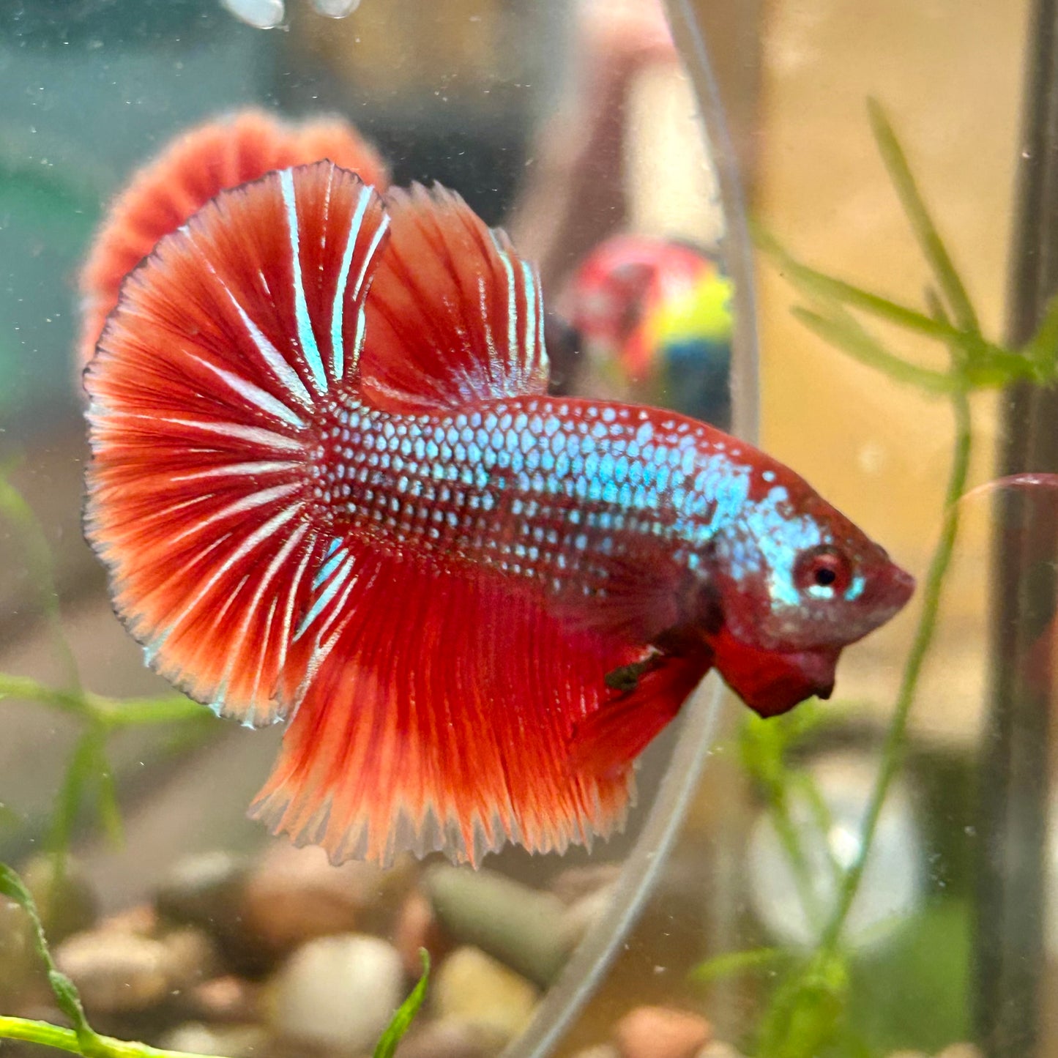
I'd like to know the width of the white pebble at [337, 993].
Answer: 11 mm
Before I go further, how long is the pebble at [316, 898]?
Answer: 15 mm
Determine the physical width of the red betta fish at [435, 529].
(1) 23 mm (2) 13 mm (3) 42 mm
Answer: 3
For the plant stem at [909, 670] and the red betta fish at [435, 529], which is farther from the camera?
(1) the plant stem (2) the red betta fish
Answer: 1
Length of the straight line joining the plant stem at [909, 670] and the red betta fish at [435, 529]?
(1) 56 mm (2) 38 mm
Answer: 1
